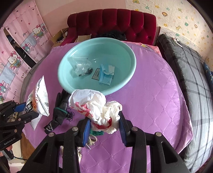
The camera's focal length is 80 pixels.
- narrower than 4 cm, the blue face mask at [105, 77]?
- No.
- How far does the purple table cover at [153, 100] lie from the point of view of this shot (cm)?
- 25.7 cm.
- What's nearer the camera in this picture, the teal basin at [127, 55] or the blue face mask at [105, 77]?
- The teal basin.
